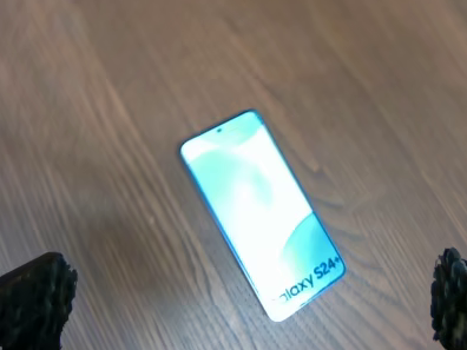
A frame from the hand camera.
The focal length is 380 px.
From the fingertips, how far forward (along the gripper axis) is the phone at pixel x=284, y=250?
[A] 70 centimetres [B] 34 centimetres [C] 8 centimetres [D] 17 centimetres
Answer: D
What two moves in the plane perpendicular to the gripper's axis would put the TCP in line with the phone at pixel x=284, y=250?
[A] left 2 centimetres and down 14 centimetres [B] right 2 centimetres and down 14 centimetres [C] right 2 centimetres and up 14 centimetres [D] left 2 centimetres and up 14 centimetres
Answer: B
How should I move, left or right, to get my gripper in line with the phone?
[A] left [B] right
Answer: B
